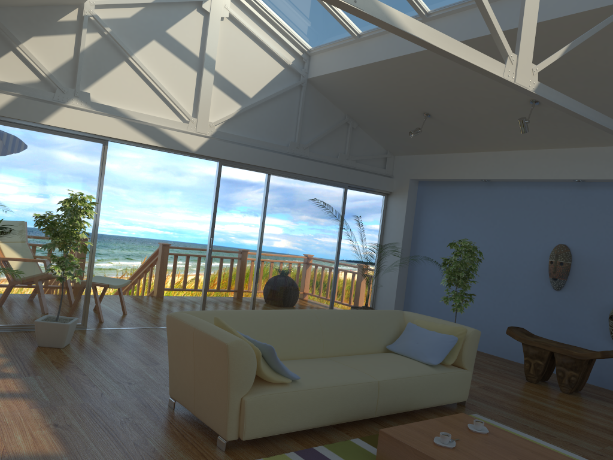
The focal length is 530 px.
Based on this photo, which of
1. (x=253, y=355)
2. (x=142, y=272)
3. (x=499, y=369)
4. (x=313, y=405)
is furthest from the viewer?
(x=142, y=272)

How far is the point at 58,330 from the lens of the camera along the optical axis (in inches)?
184

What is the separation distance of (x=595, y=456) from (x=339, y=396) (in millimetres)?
1840

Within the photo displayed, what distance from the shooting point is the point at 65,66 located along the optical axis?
5213 mm

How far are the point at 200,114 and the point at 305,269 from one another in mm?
2486

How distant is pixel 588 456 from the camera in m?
3.61

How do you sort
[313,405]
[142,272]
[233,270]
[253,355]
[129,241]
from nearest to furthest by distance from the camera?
[253,355] < [313,405] < [233,270] < [142,272] < [129,241]

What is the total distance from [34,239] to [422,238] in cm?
504

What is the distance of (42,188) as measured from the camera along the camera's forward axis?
17.0ft

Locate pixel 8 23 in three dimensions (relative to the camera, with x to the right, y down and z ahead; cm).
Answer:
(-275, -190, 489)

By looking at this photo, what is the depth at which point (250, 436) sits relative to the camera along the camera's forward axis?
3.05 metres

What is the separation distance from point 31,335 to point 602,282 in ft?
19.2

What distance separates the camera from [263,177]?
6.67m

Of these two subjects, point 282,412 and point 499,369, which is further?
point 499,369

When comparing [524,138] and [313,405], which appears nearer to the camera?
[313,405]

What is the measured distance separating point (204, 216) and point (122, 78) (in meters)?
7.38

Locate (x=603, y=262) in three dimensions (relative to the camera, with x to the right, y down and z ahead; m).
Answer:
(3.22, 0.35, 5.76)

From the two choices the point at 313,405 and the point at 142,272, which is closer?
the point at 313,405

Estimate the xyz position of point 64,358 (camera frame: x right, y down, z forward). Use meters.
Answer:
(-2.01, 1.07, 4.42)

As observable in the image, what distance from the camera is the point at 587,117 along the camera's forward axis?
3.46m

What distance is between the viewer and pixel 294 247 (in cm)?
705

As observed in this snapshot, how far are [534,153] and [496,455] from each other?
4333 millimetres

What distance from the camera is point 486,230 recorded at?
6916mm
